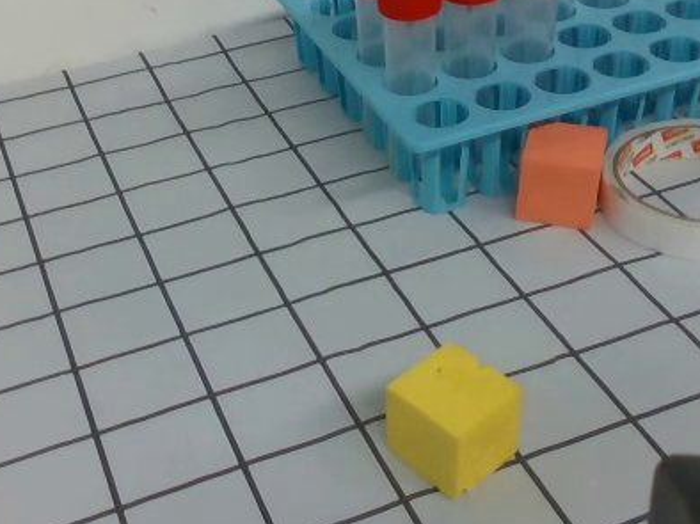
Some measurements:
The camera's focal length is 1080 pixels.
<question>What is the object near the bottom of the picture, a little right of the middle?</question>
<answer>It is a yellow cube-shaped block.</answer>
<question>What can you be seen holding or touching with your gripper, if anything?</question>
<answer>I can't be seen holding or touching anything in this view.</answer>
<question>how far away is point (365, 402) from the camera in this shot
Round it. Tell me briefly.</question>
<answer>17 in, roughly.</answer>
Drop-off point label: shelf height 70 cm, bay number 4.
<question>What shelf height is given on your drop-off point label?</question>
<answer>The shelf height given is 70 cm.</answer>
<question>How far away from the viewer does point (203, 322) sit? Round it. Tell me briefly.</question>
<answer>The camera is 19 in from point (203, 322).</answer>
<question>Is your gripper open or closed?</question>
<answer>I can't tell, because too little of my gripper is in view.</answer>
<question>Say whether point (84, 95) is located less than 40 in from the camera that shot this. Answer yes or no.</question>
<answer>yes</answer>
